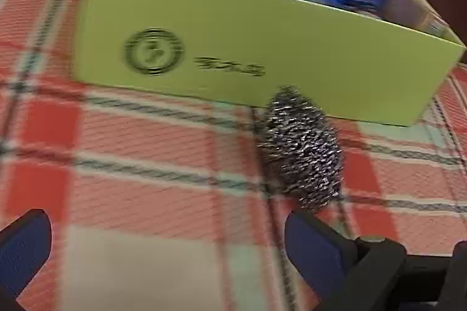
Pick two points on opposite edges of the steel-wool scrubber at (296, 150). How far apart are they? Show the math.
Actual size ≈ 4.3 cm
Opposite edges: (269, 165), (335, 130)
Size in the image = √((335 - 269)² + (165 - 130)²) = 75 px
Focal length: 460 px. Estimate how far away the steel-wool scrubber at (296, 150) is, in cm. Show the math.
Distance from the camera = focal length × actual size / size in the image = 460 × 4.3 / 75 = 26.4 cm
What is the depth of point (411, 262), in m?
0.09
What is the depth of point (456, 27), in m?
0.47
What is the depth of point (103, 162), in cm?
24.9
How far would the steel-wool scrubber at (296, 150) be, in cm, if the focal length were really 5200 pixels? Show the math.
Distance from the camera = focal length × actual size / size in the image = 5200 × 4.3 / 75 = 298.1 cm
